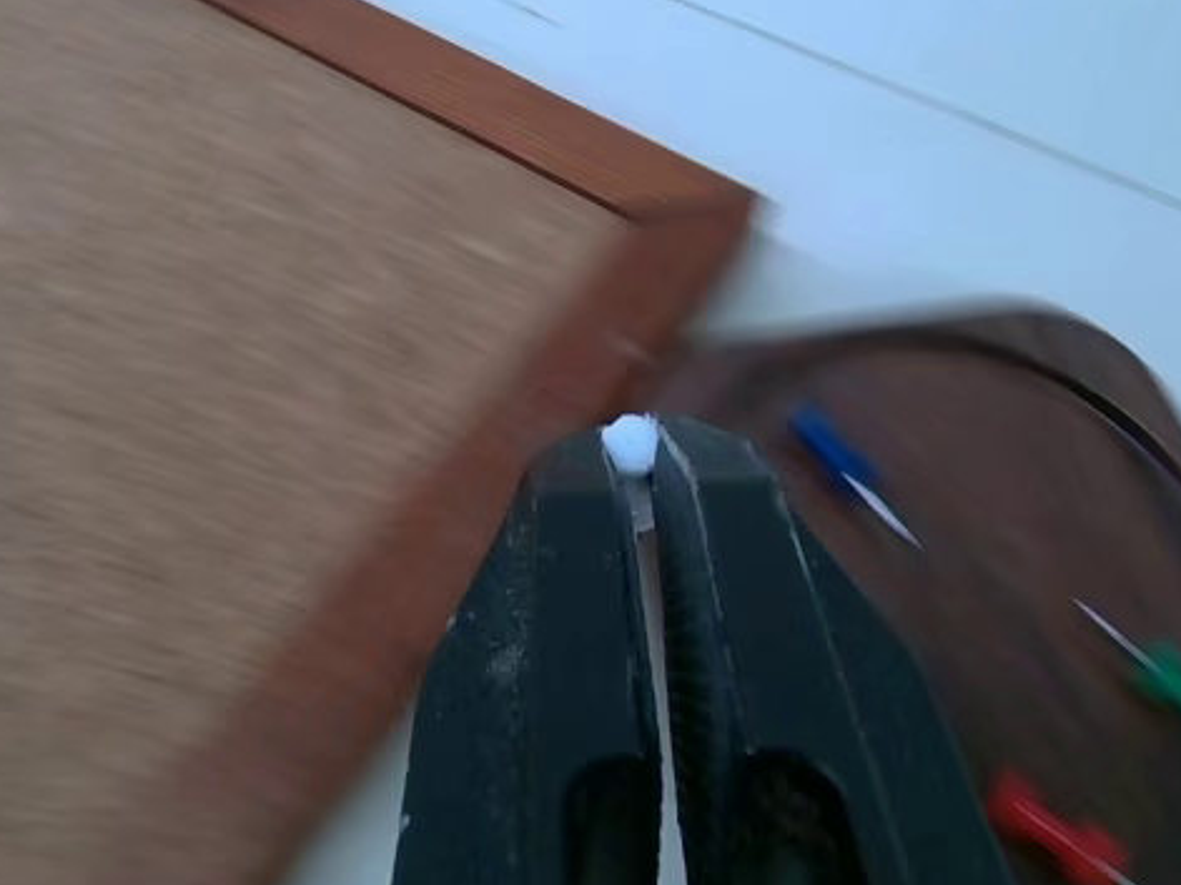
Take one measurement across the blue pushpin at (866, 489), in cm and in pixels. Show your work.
Real size ≈ 2.6 cm
Opposite edges: (792, 416), (920, 543)
Size in the image = √((920 - 792)² + (543 - 416)²) = 180 px
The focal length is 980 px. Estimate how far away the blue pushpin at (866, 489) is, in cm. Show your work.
Depth = focal length · real size / size in the image = 980 · 2.6 / 180 = 14.2 cm
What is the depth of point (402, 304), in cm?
16.2
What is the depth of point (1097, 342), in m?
0.161
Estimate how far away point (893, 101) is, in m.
0.212
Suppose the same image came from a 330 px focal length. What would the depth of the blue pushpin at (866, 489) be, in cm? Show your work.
Depth = focal length · real size / size in the image = 330 · 2.6 / 180 = 4.8 cm
